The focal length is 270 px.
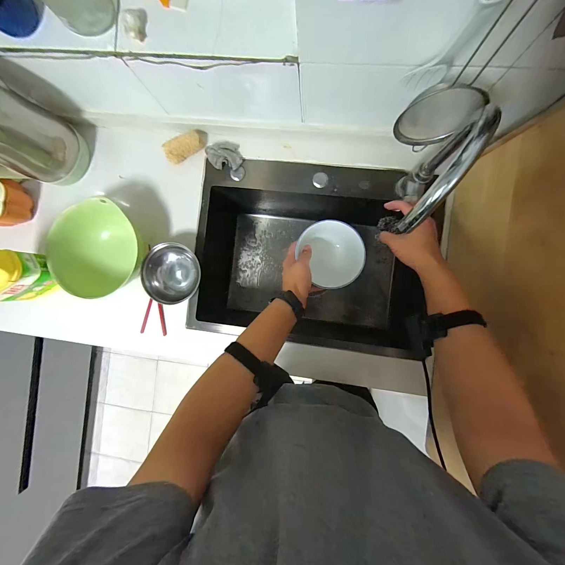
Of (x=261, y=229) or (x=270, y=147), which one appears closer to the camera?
(x=270, y=147)

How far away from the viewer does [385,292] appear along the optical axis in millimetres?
834

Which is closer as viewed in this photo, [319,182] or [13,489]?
[319,182]

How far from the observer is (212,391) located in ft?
1.187

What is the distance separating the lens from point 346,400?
21.55 inches

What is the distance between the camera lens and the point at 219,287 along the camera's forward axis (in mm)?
836

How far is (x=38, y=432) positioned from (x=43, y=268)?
1.013 meters

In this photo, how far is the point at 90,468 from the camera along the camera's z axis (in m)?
1.443

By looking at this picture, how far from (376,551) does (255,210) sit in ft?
2.697

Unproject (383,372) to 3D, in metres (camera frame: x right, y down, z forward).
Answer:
(0.337, 0.300, 0.882)

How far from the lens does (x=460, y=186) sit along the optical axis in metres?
0.578

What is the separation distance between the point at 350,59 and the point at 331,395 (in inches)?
26.48

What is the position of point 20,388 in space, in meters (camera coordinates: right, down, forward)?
(-1.054, 0.425, 1.066)

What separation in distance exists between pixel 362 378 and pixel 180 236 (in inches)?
28.84

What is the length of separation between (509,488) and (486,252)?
388mm

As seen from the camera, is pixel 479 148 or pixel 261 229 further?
pixel 261 229

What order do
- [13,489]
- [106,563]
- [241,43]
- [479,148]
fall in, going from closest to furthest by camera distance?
[106,563]
[479,148]
[241,43]
[13,489]

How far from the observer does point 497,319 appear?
0.469 meters

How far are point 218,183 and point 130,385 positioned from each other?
1.505 metres

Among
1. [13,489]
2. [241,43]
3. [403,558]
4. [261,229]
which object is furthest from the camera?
[13,489]

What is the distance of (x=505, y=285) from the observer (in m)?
0.459

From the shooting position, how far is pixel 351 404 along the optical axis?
0.529 meters

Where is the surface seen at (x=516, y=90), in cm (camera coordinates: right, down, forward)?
(38.7, -31.9, 43.9)
